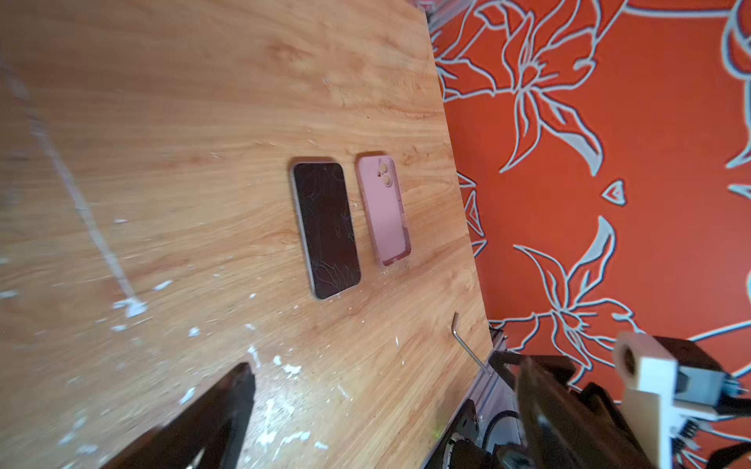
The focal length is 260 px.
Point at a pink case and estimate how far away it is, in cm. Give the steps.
Position in the image: (379, 183)
Endpoints: (373, 155), (394, 261)
Size in the image = √((394 - 373)² + (261 - 155)²) = 108 px
True size ≈ 15.0 cm
Distance = focal length · true size / size in the image = 260 · 15.0 / 108 = 36.1 cm
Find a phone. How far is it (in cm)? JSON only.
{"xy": [322, 199], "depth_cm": 31.0}
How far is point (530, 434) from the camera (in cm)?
8.7
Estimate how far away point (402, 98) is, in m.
0.460
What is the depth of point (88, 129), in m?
0.185
